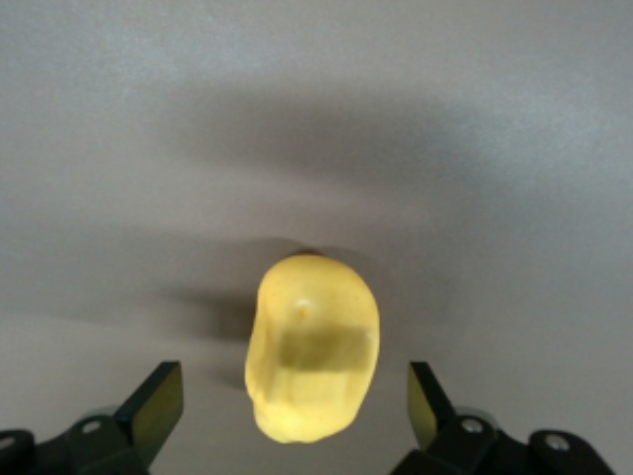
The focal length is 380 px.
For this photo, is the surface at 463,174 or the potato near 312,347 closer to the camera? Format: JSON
{"result": "potato near 312,347"}
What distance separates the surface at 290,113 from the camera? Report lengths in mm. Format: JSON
{"result_mm": 155}
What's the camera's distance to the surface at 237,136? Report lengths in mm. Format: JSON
{"result_mm": 156}
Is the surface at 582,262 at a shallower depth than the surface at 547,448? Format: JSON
{"result": false}
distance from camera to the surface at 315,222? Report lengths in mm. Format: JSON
{"result_mm": 173}
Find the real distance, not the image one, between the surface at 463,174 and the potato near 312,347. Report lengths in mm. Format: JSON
{"result_mm": 101}
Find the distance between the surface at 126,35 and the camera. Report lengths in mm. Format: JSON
{"result_mm": 139}
